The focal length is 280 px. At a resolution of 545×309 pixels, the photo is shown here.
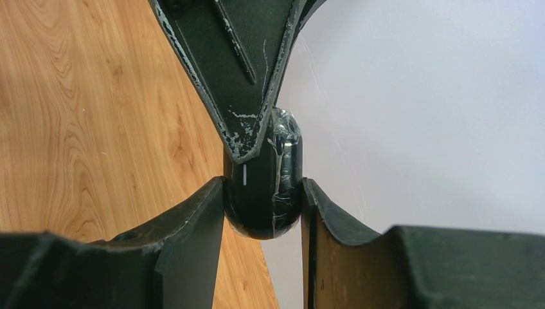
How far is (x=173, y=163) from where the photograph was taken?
0.48m

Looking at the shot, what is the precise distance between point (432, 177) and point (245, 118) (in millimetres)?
438

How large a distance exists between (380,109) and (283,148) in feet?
1.35

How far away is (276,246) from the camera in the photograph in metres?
0.60

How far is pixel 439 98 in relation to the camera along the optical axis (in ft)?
1.45

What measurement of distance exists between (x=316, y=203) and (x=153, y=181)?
387mm

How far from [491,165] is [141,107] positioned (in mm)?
563

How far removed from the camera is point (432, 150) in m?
0.45

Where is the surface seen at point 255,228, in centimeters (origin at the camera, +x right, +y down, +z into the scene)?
(-0.7, 3.6, 13.1)

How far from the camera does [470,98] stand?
424 mm

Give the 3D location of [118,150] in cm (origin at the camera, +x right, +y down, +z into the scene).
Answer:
(-22.0, -0.3, 39.9)

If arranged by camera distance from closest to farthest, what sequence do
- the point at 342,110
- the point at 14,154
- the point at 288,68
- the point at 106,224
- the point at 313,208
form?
the point at 313,208
the point at 14,154
the point at 106,224
the point at 342,110
the point at 288,68

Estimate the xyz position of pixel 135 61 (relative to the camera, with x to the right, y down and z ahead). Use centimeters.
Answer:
(-23.5, -15.9, 47.9)

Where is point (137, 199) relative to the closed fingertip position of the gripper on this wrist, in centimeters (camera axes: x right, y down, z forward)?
(-18.7, 5.0, 25.2)

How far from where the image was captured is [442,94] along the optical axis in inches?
17.38

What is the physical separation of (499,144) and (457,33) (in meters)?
0.18

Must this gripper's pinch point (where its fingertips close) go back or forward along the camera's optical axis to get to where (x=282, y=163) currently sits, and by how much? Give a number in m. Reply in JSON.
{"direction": "back", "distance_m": 0.023}

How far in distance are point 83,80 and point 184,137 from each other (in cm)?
18.5

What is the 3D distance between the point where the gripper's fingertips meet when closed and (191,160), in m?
0.39

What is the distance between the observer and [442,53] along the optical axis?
439 mm

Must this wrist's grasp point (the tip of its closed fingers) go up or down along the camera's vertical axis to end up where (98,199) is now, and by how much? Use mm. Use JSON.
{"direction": "down", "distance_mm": 43}

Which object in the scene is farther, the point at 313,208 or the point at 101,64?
the point at 101,64

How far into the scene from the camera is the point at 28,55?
33.9cm

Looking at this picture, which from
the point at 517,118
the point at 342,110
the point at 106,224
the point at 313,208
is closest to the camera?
the point at 313,208

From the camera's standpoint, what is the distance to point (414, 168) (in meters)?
0.47

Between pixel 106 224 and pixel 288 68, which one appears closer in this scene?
pixel 106 224

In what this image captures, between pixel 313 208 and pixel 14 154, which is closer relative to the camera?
pixel 313 208
